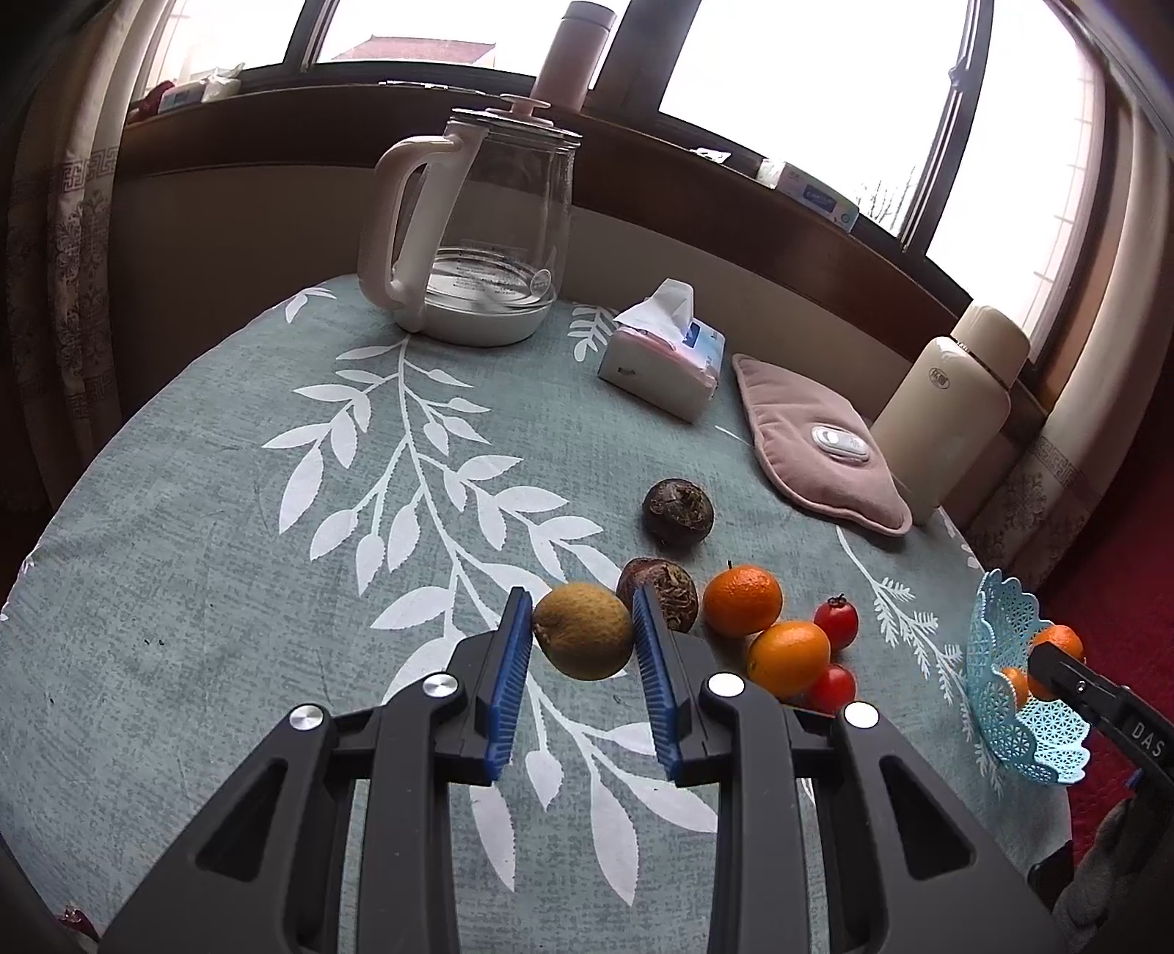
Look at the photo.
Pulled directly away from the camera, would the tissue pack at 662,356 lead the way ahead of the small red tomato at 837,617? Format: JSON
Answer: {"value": "yes"}
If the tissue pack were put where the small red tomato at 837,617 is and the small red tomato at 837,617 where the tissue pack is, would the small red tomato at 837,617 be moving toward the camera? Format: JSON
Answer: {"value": "no"}
